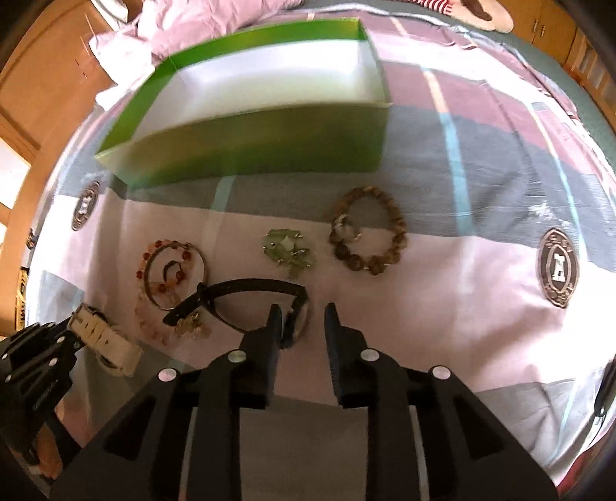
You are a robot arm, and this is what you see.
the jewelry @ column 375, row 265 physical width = 6 cm
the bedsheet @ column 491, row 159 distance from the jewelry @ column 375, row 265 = 18 cm
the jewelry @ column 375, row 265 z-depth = 16 cm
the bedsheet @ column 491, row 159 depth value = 18 cm
